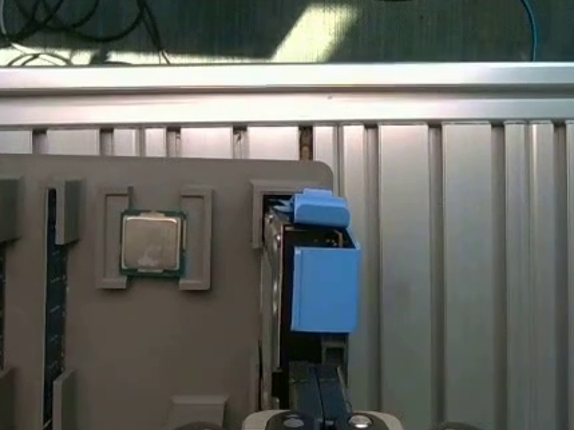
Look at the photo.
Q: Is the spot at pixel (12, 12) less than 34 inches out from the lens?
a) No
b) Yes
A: a
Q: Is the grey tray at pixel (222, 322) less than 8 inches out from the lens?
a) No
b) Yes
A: a
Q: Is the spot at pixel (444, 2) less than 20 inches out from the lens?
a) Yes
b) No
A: b
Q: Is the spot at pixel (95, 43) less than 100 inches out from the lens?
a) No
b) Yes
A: b
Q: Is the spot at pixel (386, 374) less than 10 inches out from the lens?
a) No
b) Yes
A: a
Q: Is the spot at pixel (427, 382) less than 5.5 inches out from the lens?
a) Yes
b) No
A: b
